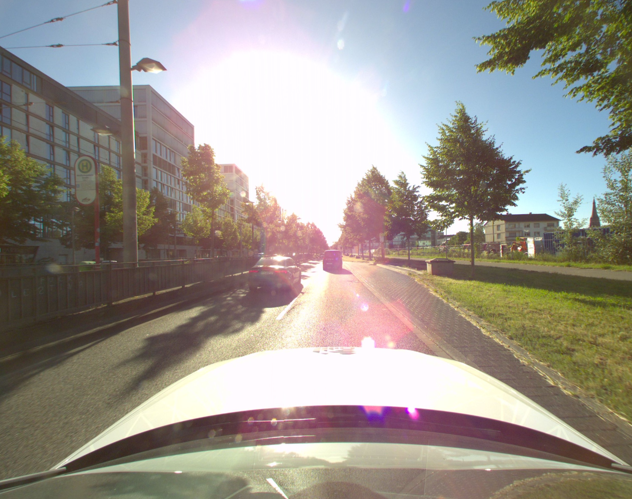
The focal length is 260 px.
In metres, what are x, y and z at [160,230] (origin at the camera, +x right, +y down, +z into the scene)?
(-24.30, -3.00, 41.98)

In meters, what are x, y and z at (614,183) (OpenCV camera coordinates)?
(17.87, -3.89, 14.30)

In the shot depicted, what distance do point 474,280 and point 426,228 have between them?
1092 cm

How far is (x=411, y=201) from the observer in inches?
797

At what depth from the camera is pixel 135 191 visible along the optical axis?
25.2 feet

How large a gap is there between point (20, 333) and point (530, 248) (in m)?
31.4

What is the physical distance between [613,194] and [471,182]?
35.1ft

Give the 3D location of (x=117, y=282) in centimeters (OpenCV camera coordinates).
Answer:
(-463, 77, 631)

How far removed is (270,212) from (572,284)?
62.2 ft

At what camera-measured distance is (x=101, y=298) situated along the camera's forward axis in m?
5.90

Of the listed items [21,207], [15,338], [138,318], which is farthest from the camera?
[21,207]

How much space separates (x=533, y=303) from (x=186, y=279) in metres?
10.2

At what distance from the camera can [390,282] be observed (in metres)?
11.9

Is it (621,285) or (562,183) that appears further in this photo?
(562,183)

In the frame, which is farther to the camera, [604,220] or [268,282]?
[604,220]

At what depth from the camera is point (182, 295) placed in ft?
28.1

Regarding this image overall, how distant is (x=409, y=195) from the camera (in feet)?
67.5

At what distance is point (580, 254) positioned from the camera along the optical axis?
16911 millimetres

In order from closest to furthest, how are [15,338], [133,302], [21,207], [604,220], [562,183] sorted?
[15,338] < [133,302] < [604,220] < [562,183] < [21,207]

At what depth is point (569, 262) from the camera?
1599cm

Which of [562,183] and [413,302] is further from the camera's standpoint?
[562,183]

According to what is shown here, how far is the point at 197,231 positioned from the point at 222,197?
77.3 feet

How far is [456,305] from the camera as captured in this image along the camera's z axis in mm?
6394
